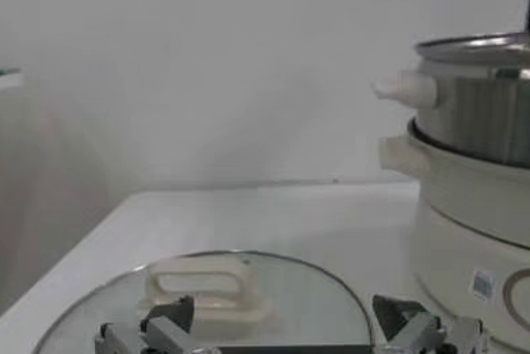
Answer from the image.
Prompt: Please tell me how long the handle located at [412, 88] is. Use a full sentence.
Response: Taking its longest dimension, the handle located at [412, 88] measures about 1.8in.

Prompt: Depth of the handle located at [412, 88] from the viewer? Use a full sentence.
Response: Along the camera's viewing axis, the handle located at [412, 88] is 13.6in out.

